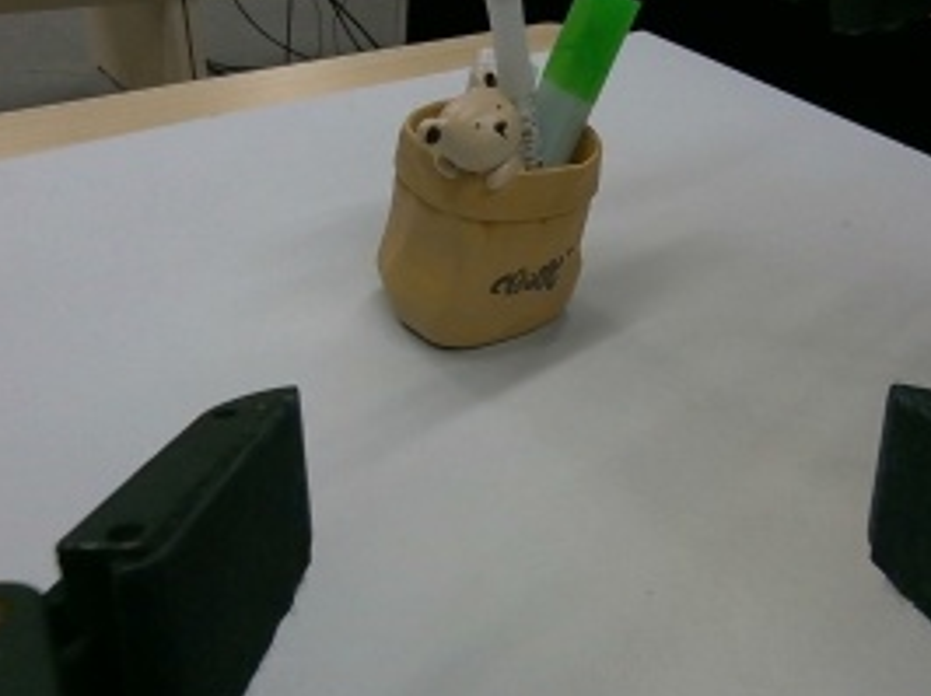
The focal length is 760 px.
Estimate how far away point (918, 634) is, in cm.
23.8
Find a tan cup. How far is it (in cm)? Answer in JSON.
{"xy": [477, 250], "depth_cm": 27.6}
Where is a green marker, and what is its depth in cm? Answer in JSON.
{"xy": [600, 15], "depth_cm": 27.9}
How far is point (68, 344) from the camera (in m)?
0.28
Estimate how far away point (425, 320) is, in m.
0.30
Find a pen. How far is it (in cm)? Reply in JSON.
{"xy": [512, 33], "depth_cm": 24.1}
